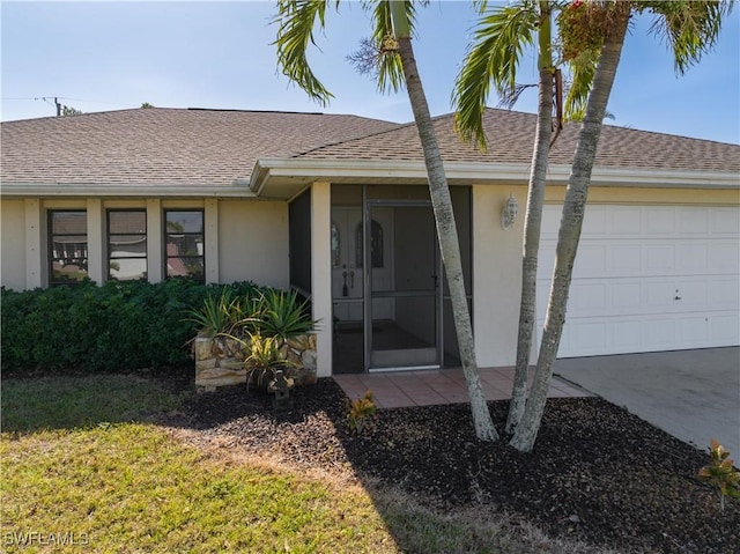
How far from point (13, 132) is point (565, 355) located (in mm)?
12325

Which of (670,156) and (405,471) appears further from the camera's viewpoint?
(670,156)

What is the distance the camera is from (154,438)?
459 cm

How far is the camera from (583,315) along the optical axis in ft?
26.2

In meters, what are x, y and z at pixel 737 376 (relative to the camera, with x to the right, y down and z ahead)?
(5.21, 1.41, 6.96)

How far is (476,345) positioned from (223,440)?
4134mm

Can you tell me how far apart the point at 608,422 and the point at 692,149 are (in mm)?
6916

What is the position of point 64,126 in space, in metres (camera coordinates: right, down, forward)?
(-7.18, -3.53, 11.51)

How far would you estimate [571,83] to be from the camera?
552 cm

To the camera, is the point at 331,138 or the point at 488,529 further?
the point at 331,138

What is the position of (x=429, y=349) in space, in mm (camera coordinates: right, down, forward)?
(891, 1089, 7328)

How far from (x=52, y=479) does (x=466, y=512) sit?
3151 millimetres

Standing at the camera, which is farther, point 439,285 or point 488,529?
point 439,285

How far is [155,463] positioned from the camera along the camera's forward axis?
4.08 meters

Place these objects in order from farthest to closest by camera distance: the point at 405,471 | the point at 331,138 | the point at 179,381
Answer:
the point at 331,138
the point at 179,381
the point at 405,471

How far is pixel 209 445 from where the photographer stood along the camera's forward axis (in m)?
4.50

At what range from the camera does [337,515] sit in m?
3.36

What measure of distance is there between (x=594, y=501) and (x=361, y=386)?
3275mm

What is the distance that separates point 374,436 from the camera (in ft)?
15.2

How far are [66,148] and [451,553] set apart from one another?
1050cm

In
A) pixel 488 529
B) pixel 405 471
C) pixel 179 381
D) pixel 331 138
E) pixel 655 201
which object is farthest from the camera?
pixel 331 138

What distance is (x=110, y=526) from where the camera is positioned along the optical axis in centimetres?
318

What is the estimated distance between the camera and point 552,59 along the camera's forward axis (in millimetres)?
4570
